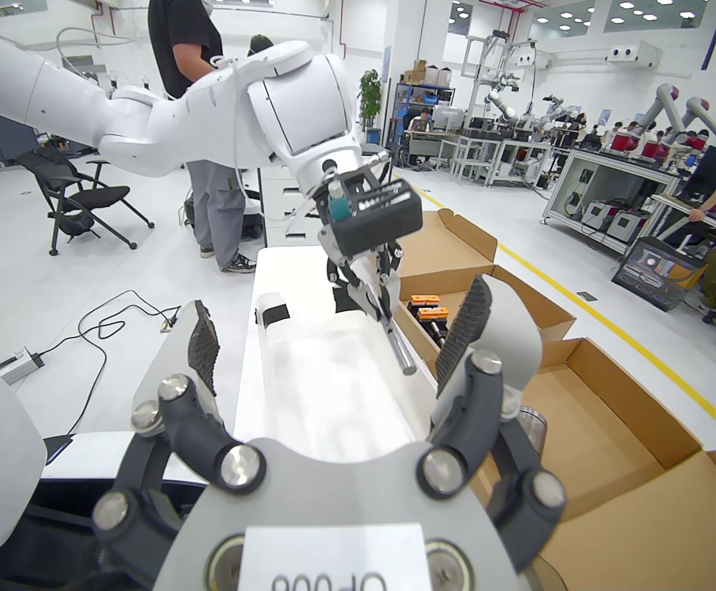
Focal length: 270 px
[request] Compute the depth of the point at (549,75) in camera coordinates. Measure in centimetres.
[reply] around 480.2 centimetres
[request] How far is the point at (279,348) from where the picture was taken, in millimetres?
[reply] around 470 millimetres
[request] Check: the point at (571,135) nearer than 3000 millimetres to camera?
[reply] no
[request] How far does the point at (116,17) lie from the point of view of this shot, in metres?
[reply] around 3.918 metres
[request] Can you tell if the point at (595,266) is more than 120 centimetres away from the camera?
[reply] yes
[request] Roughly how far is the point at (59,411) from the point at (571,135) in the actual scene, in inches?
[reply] around 283.2 inches
